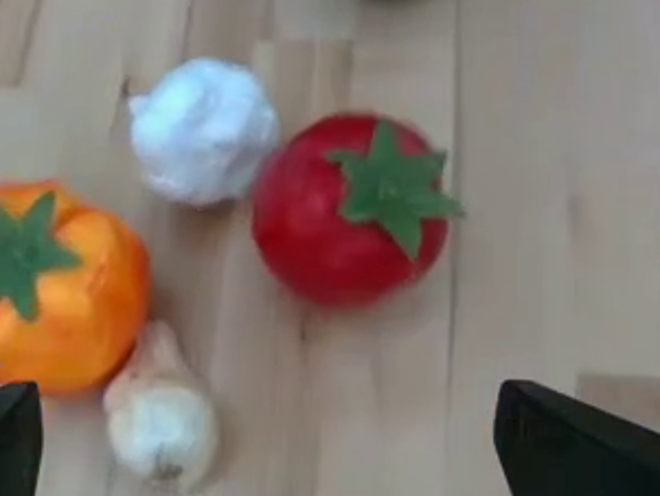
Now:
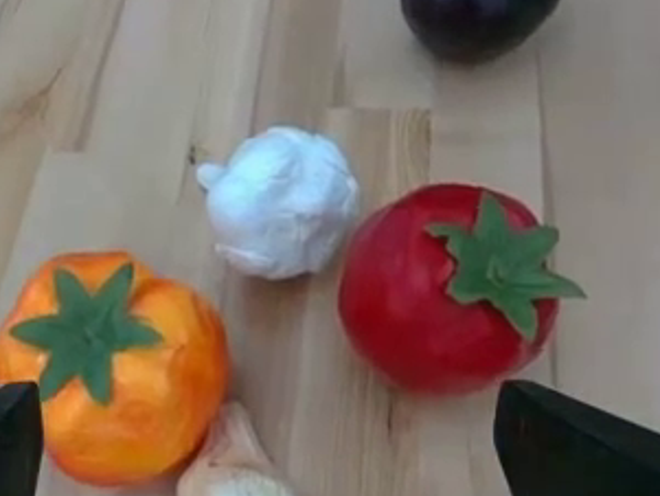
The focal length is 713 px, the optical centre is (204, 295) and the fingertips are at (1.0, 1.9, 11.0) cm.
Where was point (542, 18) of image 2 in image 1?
out of view
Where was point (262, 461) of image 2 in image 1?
[181, 373]
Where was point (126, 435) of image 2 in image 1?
[52, 350]
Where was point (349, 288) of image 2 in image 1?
[259, 212]
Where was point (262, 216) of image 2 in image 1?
[179, 146]
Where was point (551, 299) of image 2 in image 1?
[439, 218]
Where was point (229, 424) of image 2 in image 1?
[151, 340]
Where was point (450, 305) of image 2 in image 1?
[342, 224]
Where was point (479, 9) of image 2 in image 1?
out of view
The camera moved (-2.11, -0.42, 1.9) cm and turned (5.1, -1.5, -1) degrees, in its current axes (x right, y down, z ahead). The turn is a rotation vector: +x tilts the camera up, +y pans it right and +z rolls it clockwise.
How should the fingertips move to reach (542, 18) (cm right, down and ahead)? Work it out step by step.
Match in image 1: out of view, so can't triangulate
Depth ≈ 28.8 cm
Right of the camera ≈ 13.8 cm
Down from the camera ≈ -11.3 cm
Offset = (right, down, depth) − fingertips = (13.8, -11.3, 28.8) − (1.0, 1.9, 11.0) = (12.8, -13.2, 17.8) cm
Would closing now pinch that exact spot? no
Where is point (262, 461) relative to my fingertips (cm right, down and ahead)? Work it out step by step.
Match in image 1: (181, 373)
Lens distortion: small
Without the rotation = (181, 373) rotated by (-5.1, 1.5, 1) degrees = (198, 438)
Disparity in x = 198 − 262 = -64 px
Pixels from centre = 198 − 204 = -6 px
Depth = (focal length × move right − pixels from centre × move ahead) / disparity = (713 × (-2.11) − (-6) × 1.9) / (-64) = (-1504.43 − (-11.4)) / (-64) = -1493.03 / (-64) = 23.3 cm
Right of the camera = (x − centre x) × depth / focal length = (262 − 204) × 23.3 / 713 = 1.9 cm
Down from the camera = (y − centre y) × depth / focal length = (461 − 295) × 23.3 / 713 = 5.4 cm
Offset = (right, down, depth) − fingertips = (1.9, 5.4, 23.3) − (1.0, 1.9, 11.0) = (0.9, 3.5, 12.3) cm
Would closing now pinch that exact spot? no
